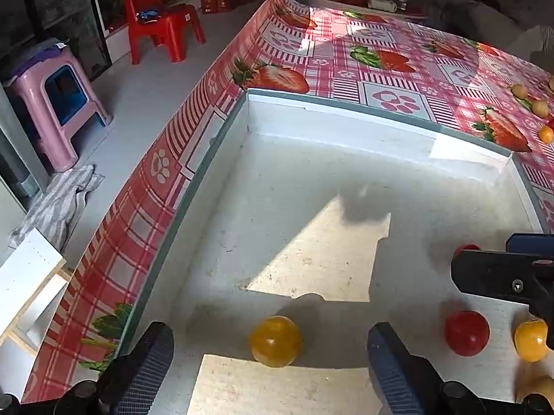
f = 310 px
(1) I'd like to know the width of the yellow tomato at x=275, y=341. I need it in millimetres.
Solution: 21 millimetres
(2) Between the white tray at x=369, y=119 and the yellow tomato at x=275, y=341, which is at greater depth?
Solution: the white tray
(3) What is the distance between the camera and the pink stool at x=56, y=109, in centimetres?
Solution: 95.4 centimetres
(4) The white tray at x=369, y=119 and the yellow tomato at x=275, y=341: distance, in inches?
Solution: 6.4 inches
